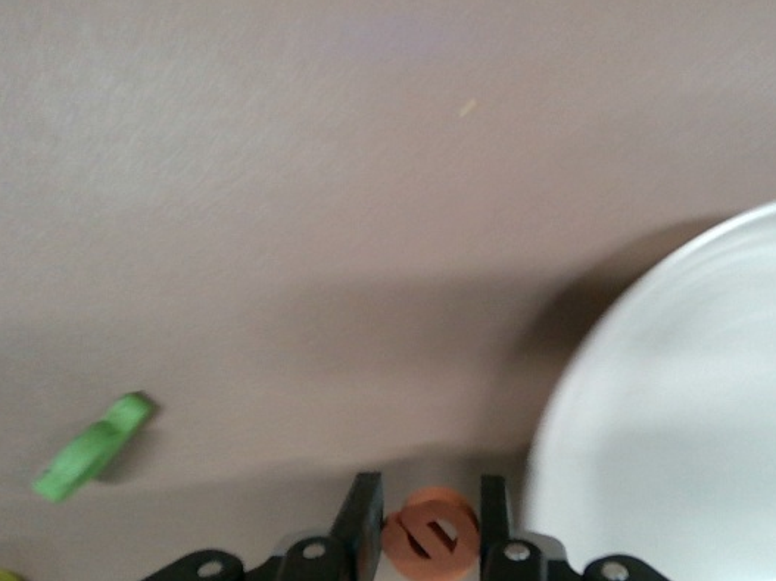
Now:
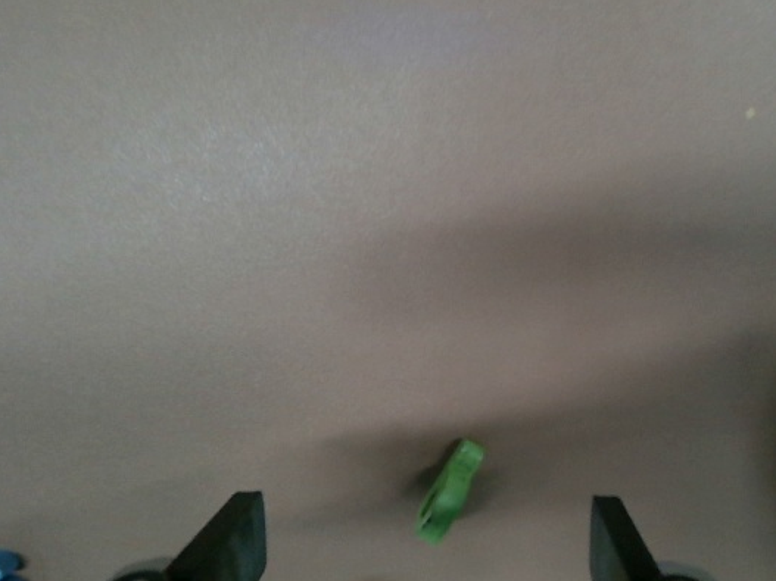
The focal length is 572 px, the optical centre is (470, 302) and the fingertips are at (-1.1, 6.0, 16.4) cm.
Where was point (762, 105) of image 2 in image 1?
[480, 98]
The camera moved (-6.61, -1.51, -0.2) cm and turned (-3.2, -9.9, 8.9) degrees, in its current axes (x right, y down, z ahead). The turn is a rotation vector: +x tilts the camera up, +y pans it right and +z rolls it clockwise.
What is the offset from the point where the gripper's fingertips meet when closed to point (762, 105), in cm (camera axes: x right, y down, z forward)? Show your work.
Same point in image 1: (480, 98)
Lens distortion: small
Without the rotation = (480, 98) rotated by (3.2, 9.9, -8.9) degrees = (545, 51)
Shift in x = 545 - 762 = -217 px
Pixels from centre = 545 - 470 = 75 px
Depth = (focal length * move right - pixels from centre * move ahead) / shift = (572 * (-6.61) - 75 * (-0.2)) / (-217) = (-3780.92 - (-15)) / (-217) = -3765.92 / (-217) = 17.4 cm
Right of the camera = (x - centre x) * depth / focal length = (762 - 470) * 17.4 / 572 = 8.9 cm
Down from the camera = (y - centre y) * depth / focal length = (105 - 302) * 17.4 / 572 = -6.0 cm
From the fingertips = (right, down, depth) - fingertips = (8.9, -6.0, 17.4) - (-1.1, 6.0, 16.4) = (10.0, -12.0, 1.0) cm
Between the fingers? no
